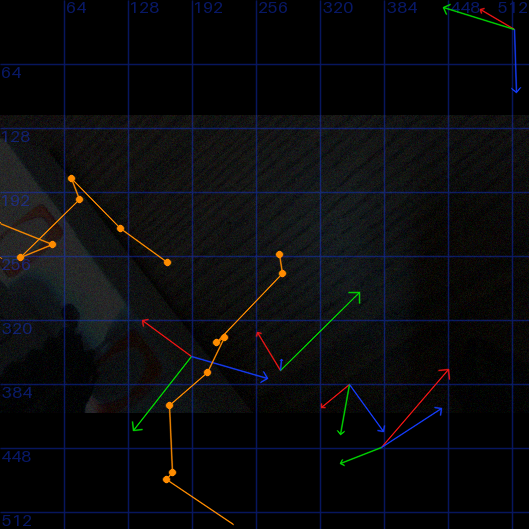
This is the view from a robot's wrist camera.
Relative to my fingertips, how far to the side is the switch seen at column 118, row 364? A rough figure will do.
Looks like 46 mm left.
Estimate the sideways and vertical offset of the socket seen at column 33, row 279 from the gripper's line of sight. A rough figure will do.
The move is 78 mm left and 6 mm up.
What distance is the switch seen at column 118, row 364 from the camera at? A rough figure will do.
It's roughly 106 mm from the lens.
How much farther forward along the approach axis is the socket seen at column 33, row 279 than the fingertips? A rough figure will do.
The socket seen at column 33, row 279 is 25 mm ahead.
